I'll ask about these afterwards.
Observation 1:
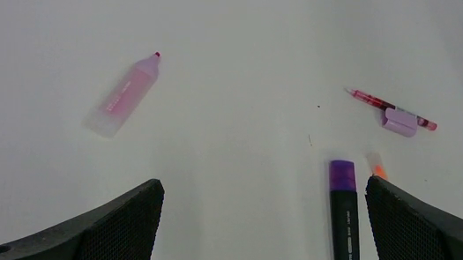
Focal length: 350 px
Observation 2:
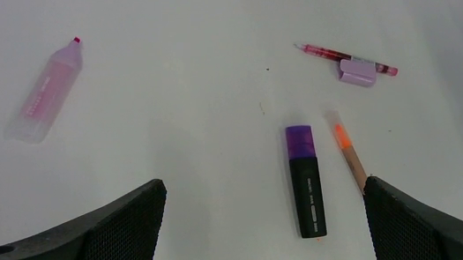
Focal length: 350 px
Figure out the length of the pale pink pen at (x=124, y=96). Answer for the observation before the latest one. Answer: about 10.0 cm
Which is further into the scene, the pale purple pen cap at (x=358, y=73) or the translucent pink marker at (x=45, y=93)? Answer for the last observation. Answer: the pale purple pen cap
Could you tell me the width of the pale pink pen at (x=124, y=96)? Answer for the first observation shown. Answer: about 2.9 cm
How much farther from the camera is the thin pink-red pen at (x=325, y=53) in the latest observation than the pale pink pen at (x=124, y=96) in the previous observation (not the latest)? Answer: 5.2 cm
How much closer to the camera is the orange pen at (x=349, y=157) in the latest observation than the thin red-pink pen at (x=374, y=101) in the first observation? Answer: 6.4 cm
